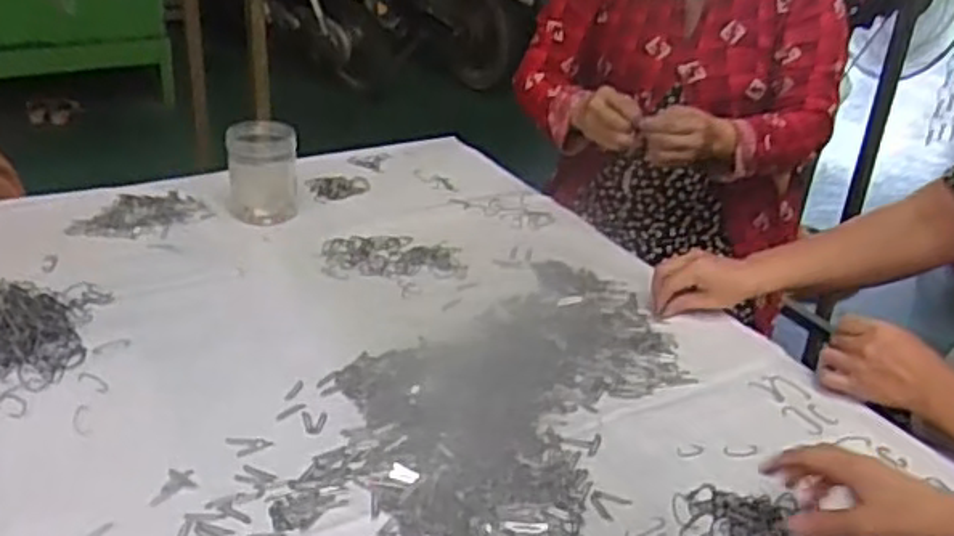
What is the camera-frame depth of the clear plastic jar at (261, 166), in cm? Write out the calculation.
Edge pixels: (261, 120), (261, 225)
True span across the line of sight ≈ 14.1 cm
Span in pixels = 225 - 120 = 105 px
Focal length ≈ 910 px
Depth = focal length × true span / span in pixels = 910 × 14.1 / 105 = 122.2 cm
